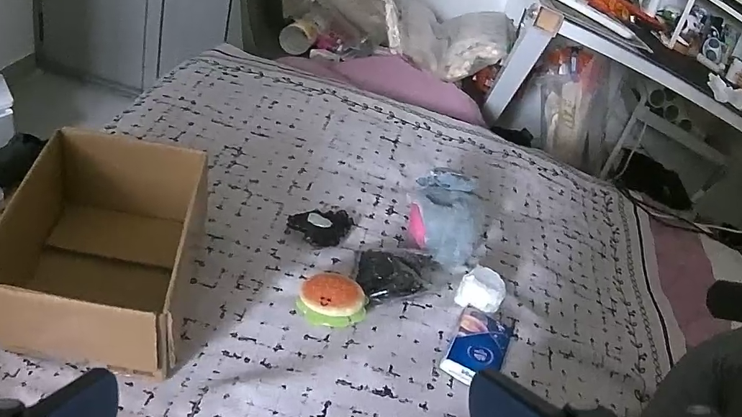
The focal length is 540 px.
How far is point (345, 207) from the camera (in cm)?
62.8
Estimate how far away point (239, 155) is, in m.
0.663
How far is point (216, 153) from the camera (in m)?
0.658
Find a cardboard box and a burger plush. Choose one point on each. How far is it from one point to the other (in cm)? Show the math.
Cardboard box: at (84, 263), depth ≈ 49.2 cm
Burger plush: at (332, 299), depth ≈ 47.9 cm
Gap across the image ≈ 23.9 cm
Depth gap = 49.2 - 47.9 = 1.3 cm
Straight-line distance = √(gap across the image² + depth gap²) = √(23.9² + 1.3²) = 23.9 cm
